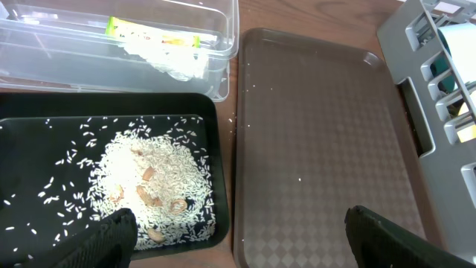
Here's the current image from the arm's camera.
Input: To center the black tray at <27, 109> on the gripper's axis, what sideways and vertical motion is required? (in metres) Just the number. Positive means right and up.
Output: -0.255, -0.026
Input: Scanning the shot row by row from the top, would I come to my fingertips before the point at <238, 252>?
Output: yes
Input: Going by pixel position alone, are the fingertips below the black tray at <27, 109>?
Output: yes
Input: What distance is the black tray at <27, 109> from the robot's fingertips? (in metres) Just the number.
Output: 0.324
